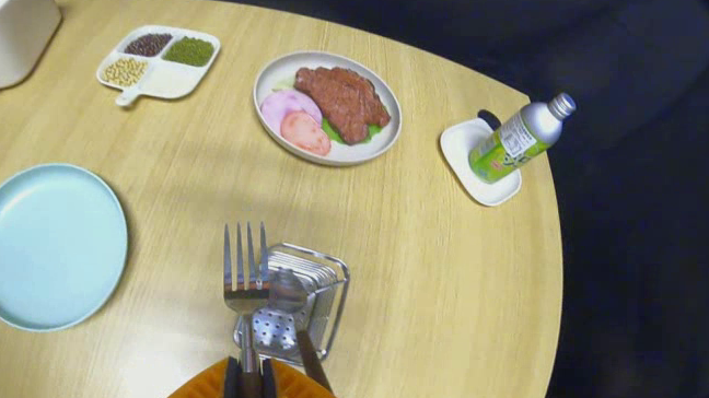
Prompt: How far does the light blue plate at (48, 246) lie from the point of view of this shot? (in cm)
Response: 27.2cm.

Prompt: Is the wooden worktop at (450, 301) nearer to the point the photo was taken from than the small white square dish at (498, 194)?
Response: Yes.

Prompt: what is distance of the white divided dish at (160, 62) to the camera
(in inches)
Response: 16.0in.

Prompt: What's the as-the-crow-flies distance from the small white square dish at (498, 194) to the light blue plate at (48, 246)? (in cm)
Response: 57.8cm.

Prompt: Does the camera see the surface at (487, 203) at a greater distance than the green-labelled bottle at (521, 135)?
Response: Yes.

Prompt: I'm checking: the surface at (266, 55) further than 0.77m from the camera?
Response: No.

